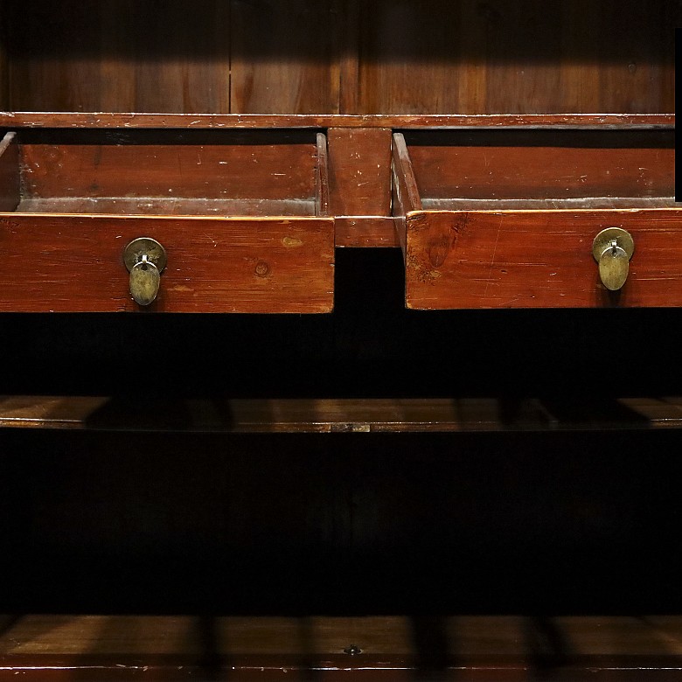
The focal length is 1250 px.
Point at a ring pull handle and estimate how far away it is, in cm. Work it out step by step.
Position in the image: (144, 268)
Edges: (144, 237), (144, 304)
Size in the image = 304 - 237 = 67 px
Real size ≈ 7.7 cm
Depth = focal length × real size / size in the image = 1250 × 7.7 / 67 = 143.7 cm
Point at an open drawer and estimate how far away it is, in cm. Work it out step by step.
Position in the image: (537, 216)
Edges: (395, 213), (681, 221)
Size in the image = √((681 - 395)² + (221 - 213)²) = 286 px
Real size ≈ 32.9 cm
Depth = focal length × real size / size in the image = 1250 × 32.9 / 286 = 143.8 cm
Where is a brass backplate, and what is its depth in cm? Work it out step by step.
Position in the image: (144, 250)
Edges: (123, 252), (166, 255)
Size in the image = √((166 - 123)² + (255 - 252)²) = 43 px
Real size ≈ 4.9 cm
Depth = focal length × real size / size in the image = 1250 × 4.9 / 43 = 142.4 cm
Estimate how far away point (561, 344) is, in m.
2.08
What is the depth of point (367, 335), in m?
2.06
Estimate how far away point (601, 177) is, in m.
1.88
